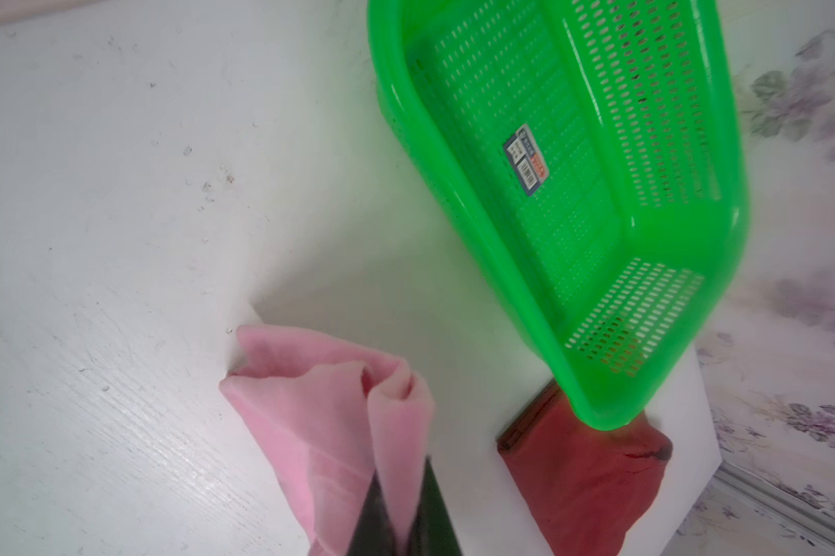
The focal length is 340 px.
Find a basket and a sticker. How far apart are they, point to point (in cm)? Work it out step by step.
Basket: pixel (557, 96), depth ≈ 33.1 cm
Sticker: pixel (526, 158), depth ≈ 32.5 cm
Difference across the image ≈ 6.6 cm
Depth difference = 33.1 - 32.5 = 0.6 cm
Total distance = sqrt(difference across the image^2 + depth difference^2) = sqrt(6.6^2 + 0.6^2) = 6.6 cm
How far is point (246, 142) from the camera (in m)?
0.23
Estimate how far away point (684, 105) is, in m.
0.30
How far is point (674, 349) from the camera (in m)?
0.31
